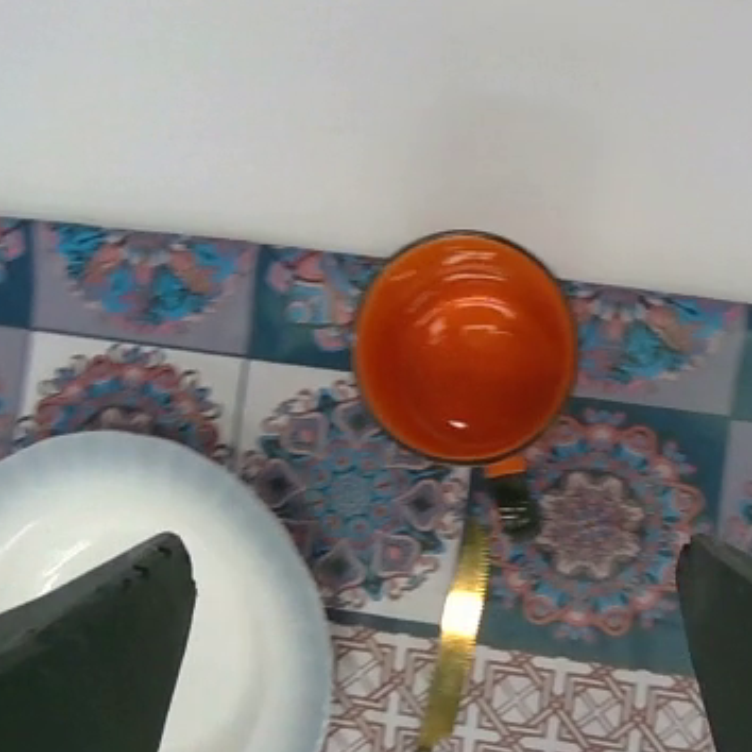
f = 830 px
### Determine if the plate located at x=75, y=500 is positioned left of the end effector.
yes

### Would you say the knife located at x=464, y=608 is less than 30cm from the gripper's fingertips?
yes

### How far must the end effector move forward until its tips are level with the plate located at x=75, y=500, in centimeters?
14.5cm more.

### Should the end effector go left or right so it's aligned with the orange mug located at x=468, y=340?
Should be right.

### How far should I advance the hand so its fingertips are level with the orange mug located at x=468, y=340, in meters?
That'd be 0.205m.

